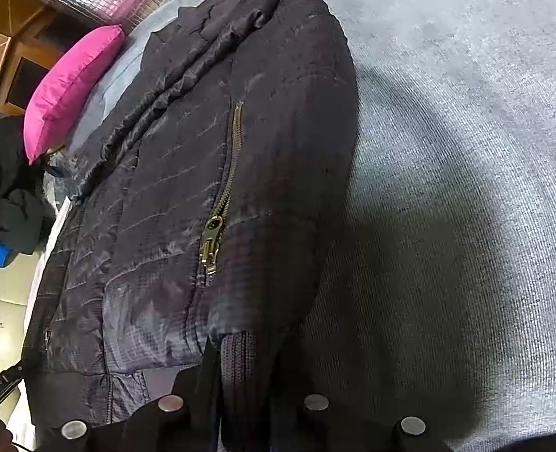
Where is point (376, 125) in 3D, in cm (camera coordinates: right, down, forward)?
(5.2, -5.2, 15.5)

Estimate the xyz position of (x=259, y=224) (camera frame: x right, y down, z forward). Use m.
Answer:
(-0.006, -0.001, 0.105)

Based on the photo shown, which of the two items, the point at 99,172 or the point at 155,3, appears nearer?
the point at 99,172

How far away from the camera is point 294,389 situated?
0.266 feet

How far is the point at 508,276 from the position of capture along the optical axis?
0.09 metres

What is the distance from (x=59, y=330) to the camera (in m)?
0.31

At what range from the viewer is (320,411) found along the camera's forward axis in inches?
2.76

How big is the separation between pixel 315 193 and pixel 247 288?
4.5cm

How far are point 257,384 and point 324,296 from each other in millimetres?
58

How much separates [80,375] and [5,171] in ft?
2.33

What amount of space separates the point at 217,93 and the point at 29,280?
2.520 feet

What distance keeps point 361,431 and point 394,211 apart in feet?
0.30

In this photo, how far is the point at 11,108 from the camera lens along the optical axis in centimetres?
86.0

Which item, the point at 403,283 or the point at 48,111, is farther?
the point at 48,111

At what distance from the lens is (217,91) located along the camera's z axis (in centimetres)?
27.5

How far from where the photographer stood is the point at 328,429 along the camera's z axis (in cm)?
6.3

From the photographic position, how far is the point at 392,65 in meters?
0.16

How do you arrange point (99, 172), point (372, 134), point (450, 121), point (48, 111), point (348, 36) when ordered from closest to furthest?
point (450, 121)
point (372, 134)
point (348, 36)
point (99, 172)
point (48, 111)

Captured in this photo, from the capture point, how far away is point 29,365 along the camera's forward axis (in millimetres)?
309

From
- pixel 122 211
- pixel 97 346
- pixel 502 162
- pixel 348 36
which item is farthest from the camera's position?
pixel 122 211

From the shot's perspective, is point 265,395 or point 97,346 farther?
point 97,346

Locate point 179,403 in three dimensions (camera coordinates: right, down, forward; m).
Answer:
(-0.025, 0.046, 0.070)

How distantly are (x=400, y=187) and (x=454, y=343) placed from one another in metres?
0.07
